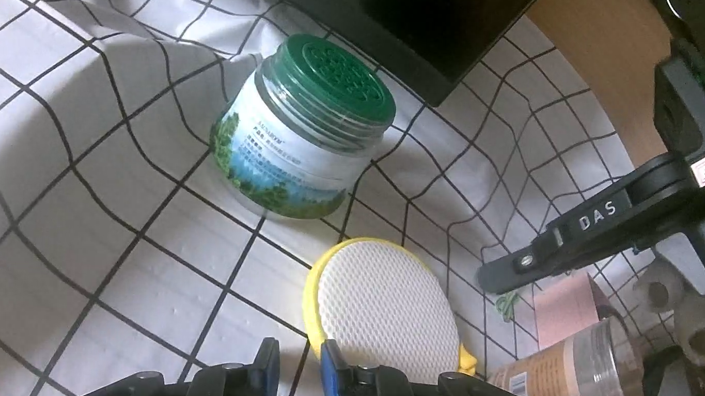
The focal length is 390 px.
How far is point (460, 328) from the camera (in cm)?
25.0
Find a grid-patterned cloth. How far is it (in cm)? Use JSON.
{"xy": [39, 224], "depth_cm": 13.1}
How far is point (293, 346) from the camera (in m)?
0.179
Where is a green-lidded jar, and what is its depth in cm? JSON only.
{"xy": [302, 131], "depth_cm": 16.4}
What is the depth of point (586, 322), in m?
0.277
